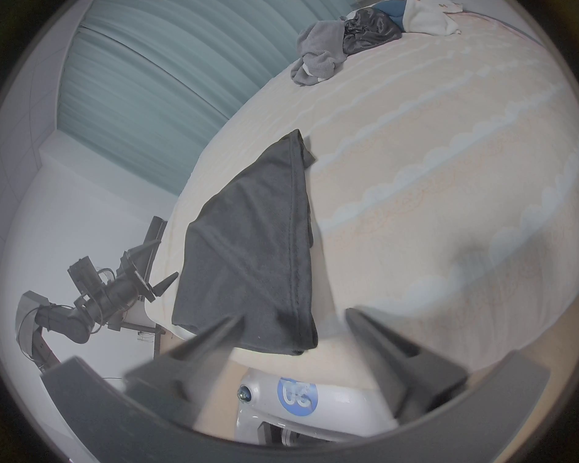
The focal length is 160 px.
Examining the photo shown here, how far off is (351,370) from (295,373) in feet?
0.162

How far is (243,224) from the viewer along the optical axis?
18.2cm

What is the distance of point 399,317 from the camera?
7.2cm

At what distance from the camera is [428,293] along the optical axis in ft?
0.216

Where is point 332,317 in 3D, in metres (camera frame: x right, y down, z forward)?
(0.029, 0.058, 0.097)

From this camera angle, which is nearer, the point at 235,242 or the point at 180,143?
the point at 235,242

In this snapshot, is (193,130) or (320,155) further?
(193,130)

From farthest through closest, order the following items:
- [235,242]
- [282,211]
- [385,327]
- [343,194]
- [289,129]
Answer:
1. [289,129]
2. [235,242]
3. [282,211]
4. [343,194]
5. [385,327]

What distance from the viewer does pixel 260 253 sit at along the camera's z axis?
0.152 metres

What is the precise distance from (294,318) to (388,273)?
0.247ft

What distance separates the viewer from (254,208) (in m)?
0.177

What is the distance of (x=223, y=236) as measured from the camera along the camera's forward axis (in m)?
0.206

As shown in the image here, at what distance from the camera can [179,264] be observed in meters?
0.370

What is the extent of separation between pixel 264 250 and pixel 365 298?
0.315 feet

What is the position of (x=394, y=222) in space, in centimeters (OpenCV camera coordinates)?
(7.0, -0.6, 9.5)

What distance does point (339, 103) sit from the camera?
0.188 metres

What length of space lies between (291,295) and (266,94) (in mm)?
828

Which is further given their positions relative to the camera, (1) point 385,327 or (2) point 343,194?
(2) point 343,194

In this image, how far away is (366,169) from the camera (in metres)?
0.125

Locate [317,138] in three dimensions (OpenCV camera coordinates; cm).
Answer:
(3.6, -12.1, 18.7)

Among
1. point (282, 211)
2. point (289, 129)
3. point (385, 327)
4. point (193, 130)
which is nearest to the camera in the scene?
point (385, 327)

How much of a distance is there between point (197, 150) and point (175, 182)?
748 mm

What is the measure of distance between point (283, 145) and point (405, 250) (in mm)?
181
